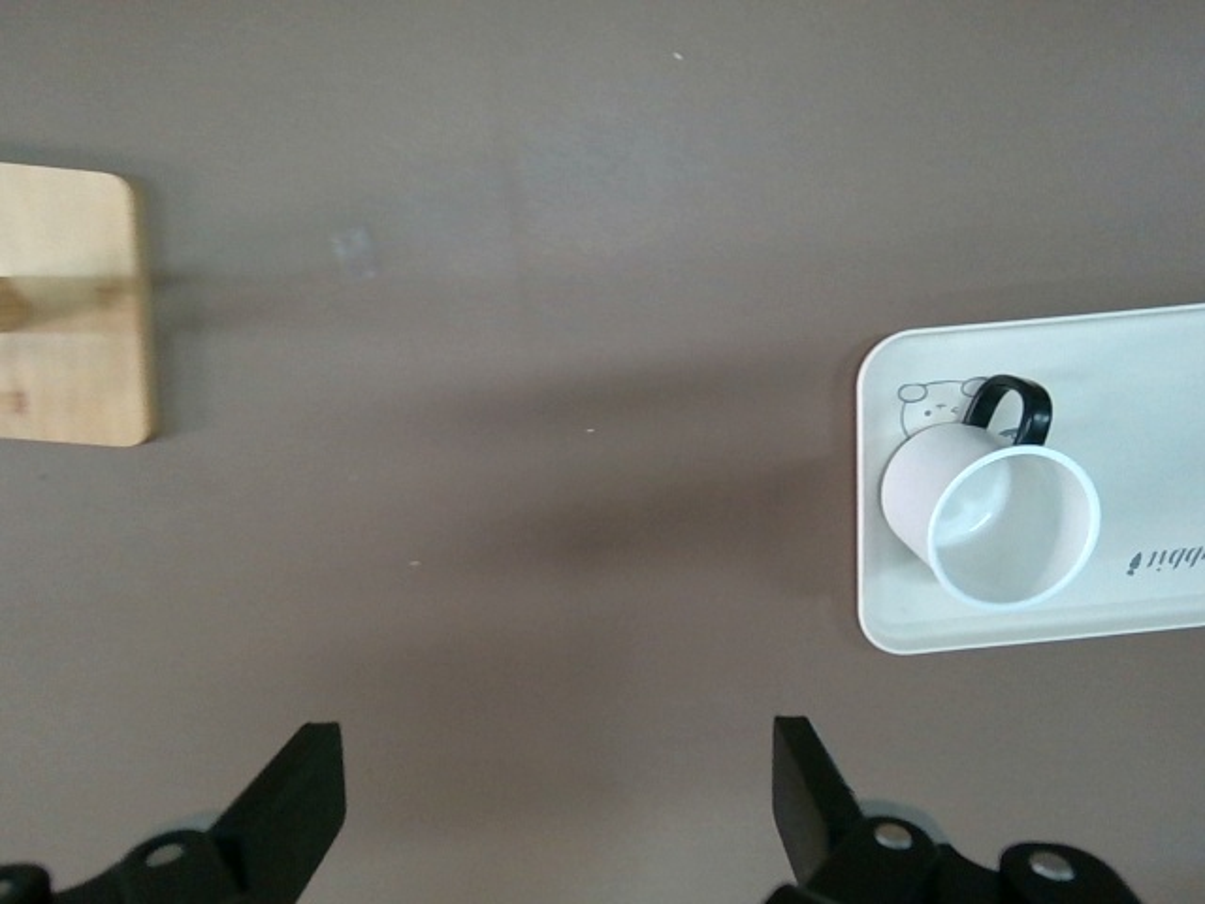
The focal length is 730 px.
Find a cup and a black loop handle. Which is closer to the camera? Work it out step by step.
Cup: at (998, 516), depth ≈ 47.3 cm
Black loop handle: at (1036, 400), depth ≈ 38.9 cm
Comparison: 38.9 < 47.3
Closer to the camera: black loop handle
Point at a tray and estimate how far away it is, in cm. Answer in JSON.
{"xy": [1119, 375], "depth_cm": 45.6}
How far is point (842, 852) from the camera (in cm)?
10.3
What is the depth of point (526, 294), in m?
0.437
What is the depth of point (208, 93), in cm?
40.6
